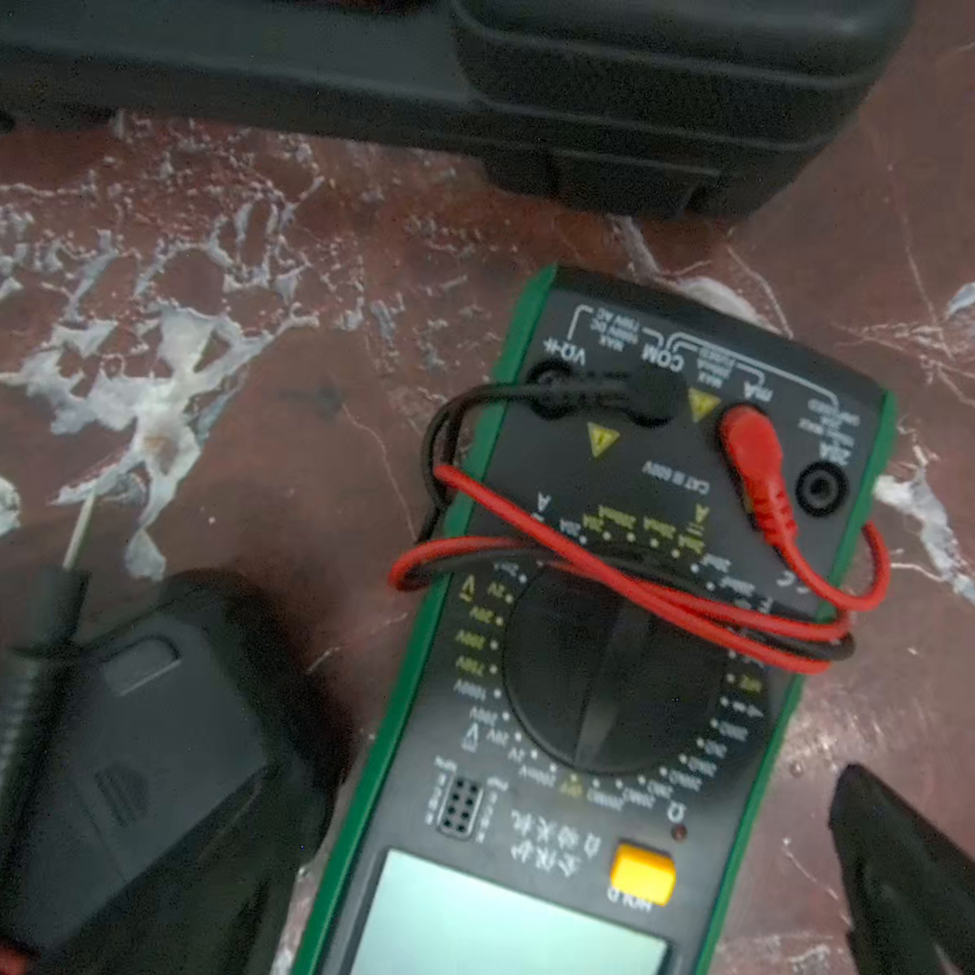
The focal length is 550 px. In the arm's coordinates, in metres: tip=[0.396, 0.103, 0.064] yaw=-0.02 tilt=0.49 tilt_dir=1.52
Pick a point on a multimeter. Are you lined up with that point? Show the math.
Multimeter: pixel (543, 838)
Spot straight below the gripper: (562, 747)
Gap right in the picture ~ -0.004 m
Gap up in the picture ~ -0.019 m
Picture right, in the arm's axes = (cos(yaw), sin(yaw)) = (cos(-0.02), sin(-0.02)) = (1.000, -0.020)
Picture up, in the arm's axes = (-sin(yaw), cos(yaw)) = (0.020, 1.000)
Move = gap right * picture right + gap up * picture up = -0.004 * (1.000, -0.020) + (-0.019) * (0.020, 1.000) = (-0.004, -0.019) m
New position = tip + move = (0.396, 0.103) + (-0.004, -0.019) = (0.392, 0.084) m
Distance to move = sqrt((-0.004)**2 + (-0.019)**2) = 0.019 m
Lined up (within 0.02 m)? 0.019 < 0.02, so yes
